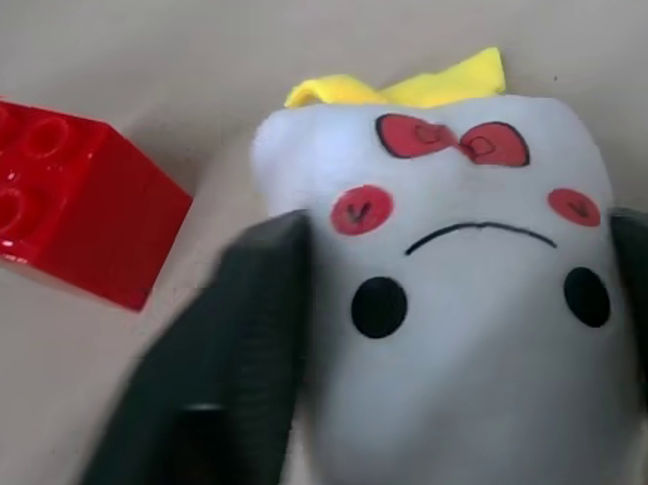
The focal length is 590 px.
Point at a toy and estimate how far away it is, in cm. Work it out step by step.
Pixel: (43, 190)
Endpoints: (32, 272), (89, 121)
Apparent size = √((89 − 32)² + (272 − 121)²) = 161 px
Physical size ≈ 3.0 cm
Distance from the camera = focal length × physical size / apparent size = 590 × 3.0 / 161 = 11.0 cm
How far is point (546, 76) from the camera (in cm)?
14.5
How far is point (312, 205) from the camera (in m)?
0.098
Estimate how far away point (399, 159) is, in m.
0.097
